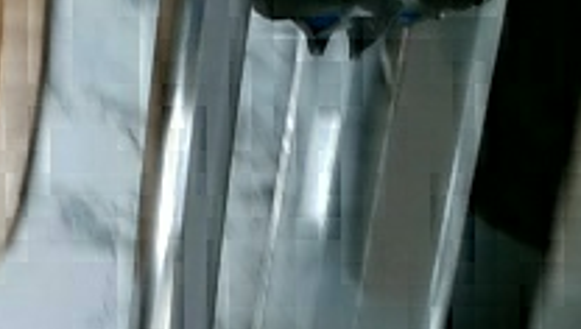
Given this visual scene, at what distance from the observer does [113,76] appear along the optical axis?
359 mm

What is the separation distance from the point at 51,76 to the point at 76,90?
0.012m

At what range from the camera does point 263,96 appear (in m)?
0.373

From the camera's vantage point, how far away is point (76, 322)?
0.375 metres

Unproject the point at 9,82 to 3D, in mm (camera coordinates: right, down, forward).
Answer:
(-111, -33, 332)

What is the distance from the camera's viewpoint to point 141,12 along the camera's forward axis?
14.05 inches

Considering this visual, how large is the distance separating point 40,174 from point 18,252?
3.7cm

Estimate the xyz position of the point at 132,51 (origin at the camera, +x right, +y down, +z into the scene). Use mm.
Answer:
(-66, -48, 359)

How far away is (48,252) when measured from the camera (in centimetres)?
36.6

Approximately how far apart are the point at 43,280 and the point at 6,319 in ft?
0.079

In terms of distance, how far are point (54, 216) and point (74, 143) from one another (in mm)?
33

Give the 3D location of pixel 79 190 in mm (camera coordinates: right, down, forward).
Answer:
(-91, 11, 365)

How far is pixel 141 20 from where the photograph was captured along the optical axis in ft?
1.172

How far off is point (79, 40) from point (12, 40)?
3.1cm

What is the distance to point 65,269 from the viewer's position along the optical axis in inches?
14.56

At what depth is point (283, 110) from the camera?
37.4 cm

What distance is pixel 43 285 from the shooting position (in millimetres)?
369
